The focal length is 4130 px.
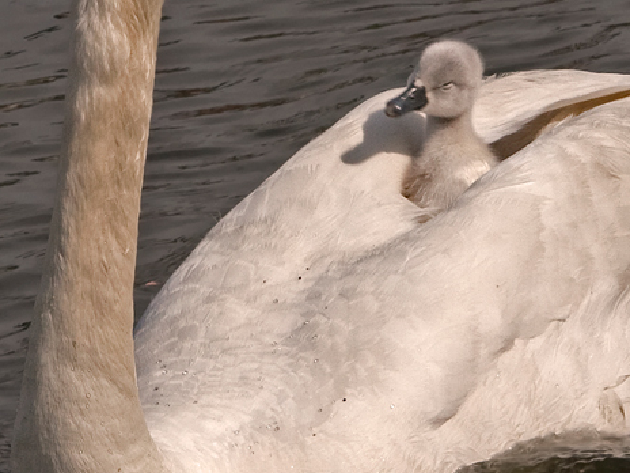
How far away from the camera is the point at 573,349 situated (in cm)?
1394

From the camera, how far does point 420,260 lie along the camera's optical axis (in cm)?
1342

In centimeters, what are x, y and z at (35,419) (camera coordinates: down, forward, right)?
(54, 1225, -83)

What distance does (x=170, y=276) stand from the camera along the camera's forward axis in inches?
622

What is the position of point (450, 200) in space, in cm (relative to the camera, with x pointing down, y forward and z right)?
(-13, 1461, 48)

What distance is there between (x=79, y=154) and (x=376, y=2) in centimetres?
952

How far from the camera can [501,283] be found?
13435 mm

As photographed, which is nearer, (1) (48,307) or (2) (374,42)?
(1) (48,307)

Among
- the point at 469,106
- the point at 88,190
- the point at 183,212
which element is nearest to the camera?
the point at 88,190

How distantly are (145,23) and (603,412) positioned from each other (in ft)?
9.94

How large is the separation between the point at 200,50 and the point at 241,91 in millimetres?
942

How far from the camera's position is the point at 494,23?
67.9ft

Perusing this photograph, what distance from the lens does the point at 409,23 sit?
68.4ft

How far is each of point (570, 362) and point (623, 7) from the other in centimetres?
711

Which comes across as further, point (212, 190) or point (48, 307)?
point (212, 190)

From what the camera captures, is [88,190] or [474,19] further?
[474,19]

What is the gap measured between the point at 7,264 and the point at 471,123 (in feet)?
8.43

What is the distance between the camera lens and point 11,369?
15574 millimetres

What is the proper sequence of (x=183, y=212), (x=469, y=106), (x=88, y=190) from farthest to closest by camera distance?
(x=183, y=212) → (x=469, y=106) → (x=88, y=190)

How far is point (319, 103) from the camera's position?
19.4m

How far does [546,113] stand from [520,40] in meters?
5.07

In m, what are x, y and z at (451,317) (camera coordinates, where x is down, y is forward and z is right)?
(0.26, 13.19, 0.44)

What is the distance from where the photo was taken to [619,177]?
14.3m
